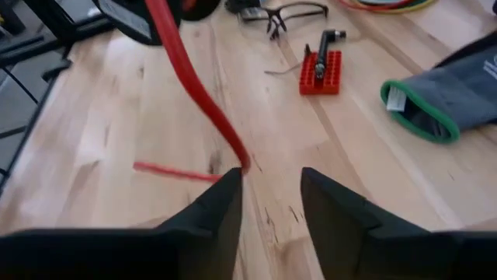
Robot self-check: advance 30 centimetres in gripper direction; still short of the black plug at (320, 70)?

nope

Is the gripper to the left of the black plug at (320, 70) in the image?

yep

